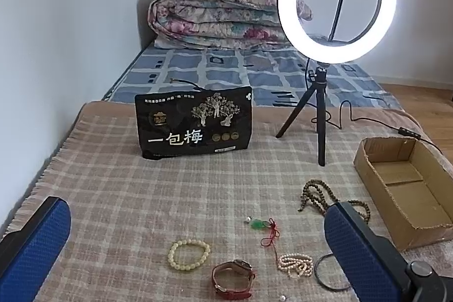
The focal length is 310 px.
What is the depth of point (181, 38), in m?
1.363
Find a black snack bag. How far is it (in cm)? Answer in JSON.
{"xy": [197, 122], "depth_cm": 62.3}
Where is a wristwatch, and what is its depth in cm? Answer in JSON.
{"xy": [236, 265], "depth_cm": 39.0}
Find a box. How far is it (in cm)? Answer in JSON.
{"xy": [421, 203], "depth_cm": 46.3}
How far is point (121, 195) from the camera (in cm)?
53.5
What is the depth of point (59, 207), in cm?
10.0
